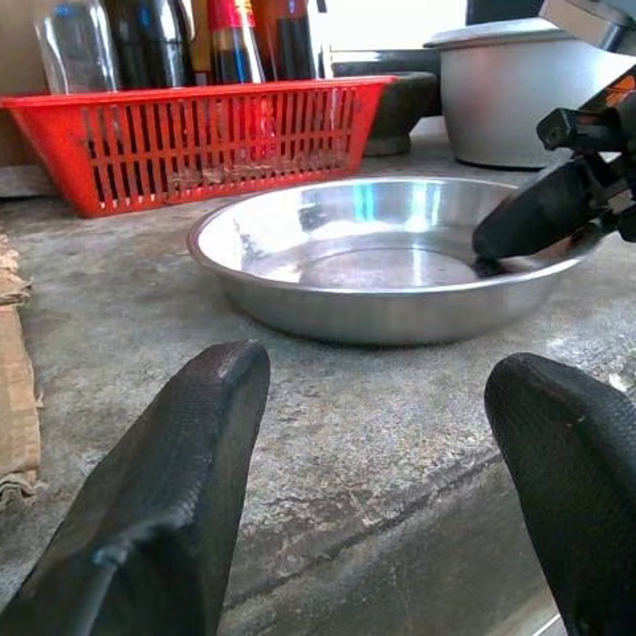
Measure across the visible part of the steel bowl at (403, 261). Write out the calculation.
Actual span ~ 13.8 cm
Endpoints: (198, 261), (581, 261)
Span in the image = 581 - 198 = 383 px
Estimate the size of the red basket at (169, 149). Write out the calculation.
Actual span ~ 26.0 cm
Endpoints: (42, 157), (366, 139)
Span in the image = sqrt((366 - 42)**2 + (157 - 139)**2) = 324 px
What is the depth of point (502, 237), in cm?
24.1
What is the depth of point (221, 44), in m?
0.424
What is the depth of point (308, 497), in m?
0.126
